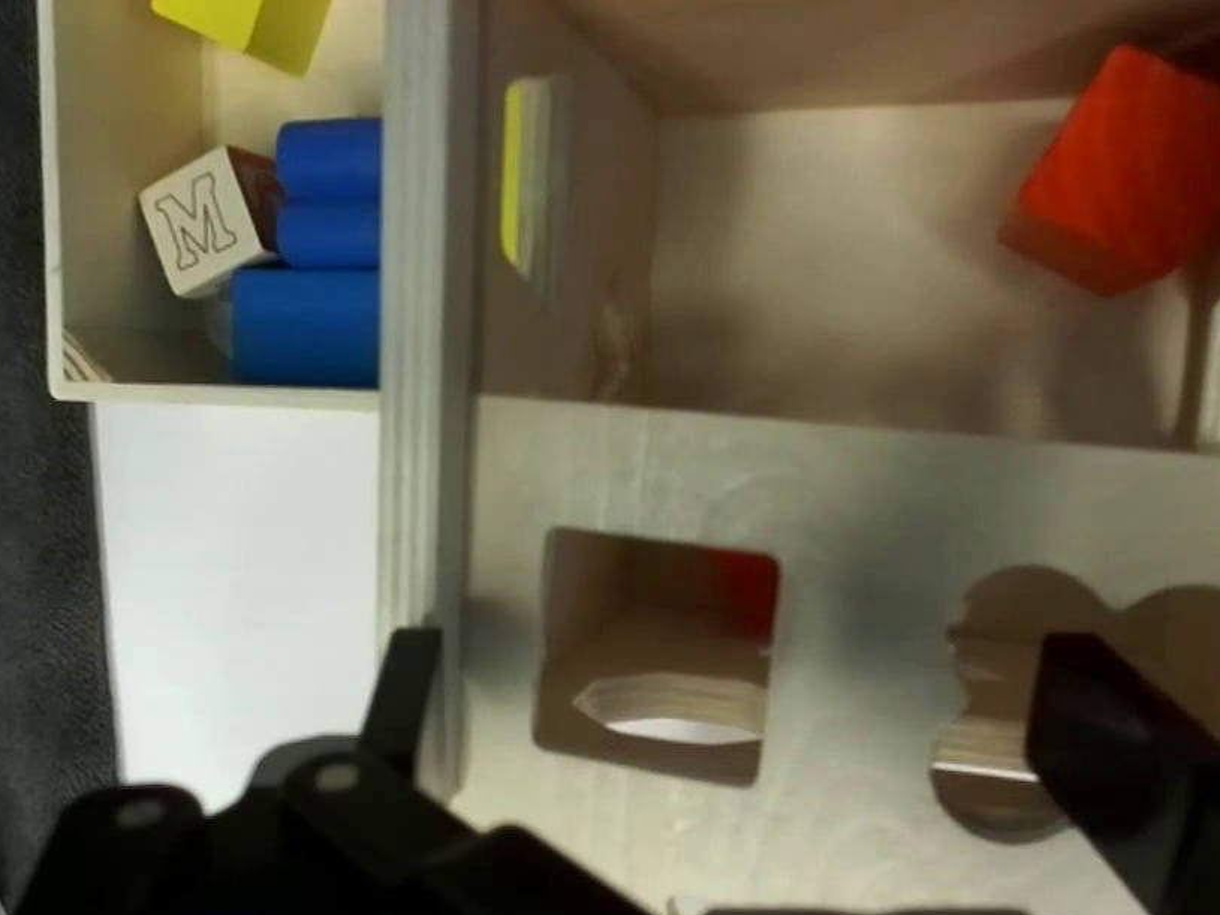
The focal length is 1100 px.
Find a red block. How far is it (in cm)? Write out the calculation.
Location: (1165, 140)
Edges: (1063, 129), (1215, 227)
Size in pixels = √((1215 - 1063)² + (227 - 129)²) = 181 px
Real size ≈ 3.3 cm
Distance = focal length · real size / size in pixels = 1100 · 3.3 / 181 = 20.1 cm
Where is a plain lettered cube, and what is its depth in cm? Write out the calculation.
Location: (213, 204)
Edges: (189, 165), (244, 266)
Size in pixels = √((244 - 189)² + (266 - 165)²) = 115 px
Real size ≈ 3.0 cm
Distance = focal length · real size / size in pixels = 1100 · 3.0 / 115 = 28.7 cm
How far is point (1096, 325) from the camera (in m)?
0.252
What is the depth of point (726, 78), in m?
0.244
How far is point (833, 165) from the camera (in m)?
0.264
